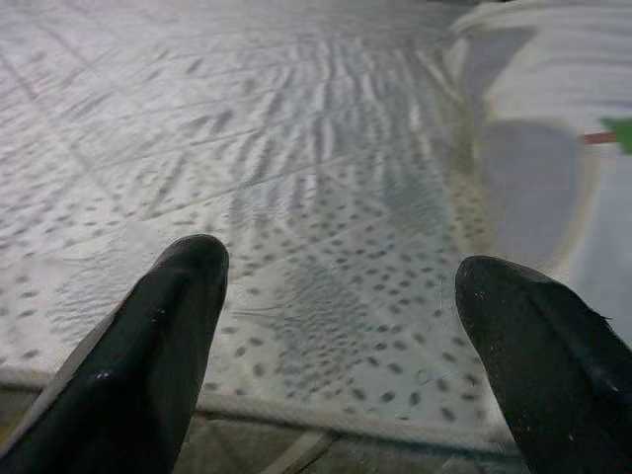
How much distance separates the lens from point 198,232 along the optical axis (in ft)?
1.077

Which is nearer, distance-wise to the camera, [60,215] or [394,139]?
[60,215]

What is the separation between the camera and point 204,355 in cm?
8.6

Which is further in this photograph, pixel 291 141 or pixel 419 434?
pixel 291 141

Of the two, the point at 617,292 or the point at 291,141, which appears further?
the point at 291,141

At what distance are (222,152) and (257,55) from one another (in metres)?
0.340

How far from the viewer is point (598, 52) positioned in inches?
11.99

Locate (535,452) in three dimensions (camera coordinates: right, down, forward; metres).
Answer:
(0.039, 0.039, 0.072)

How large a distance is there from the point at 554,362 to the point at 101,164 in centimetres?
42.5

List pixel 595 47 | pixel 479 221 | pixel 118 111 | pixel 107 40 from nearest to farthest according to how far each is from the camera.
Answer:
pixel 595 47
pixel 479 221
pixel 118 111
pixel 107 40

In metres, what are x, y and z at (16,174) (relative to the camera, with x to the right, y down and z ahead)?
(-0.280, -0.057, 0.368)

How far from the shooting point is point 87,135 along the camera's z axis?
0.433 metres

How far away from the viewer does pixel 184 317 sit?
7.1 cm

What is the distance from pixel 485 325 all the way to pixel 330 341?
18.0 cm

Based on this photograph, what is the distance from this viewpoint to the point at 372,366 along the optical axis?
250 mm

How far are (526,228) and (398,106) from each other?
0.386m

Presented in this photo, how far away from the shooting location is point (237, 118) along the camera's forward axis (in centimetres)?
49.6

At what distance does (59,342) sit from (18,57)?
54.8 cm

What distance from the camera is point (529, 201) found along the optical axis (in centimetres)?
24.4

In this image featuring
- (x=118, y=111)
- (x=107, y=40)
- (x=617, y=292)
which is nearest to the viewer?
(x=617, y=292)

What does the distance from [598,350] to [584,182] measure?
0.212 m

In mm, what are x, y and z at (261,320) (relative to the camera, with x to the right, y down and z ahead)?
(-38, 56, 268)

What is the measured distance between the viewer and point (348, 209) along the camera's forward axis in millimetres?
373
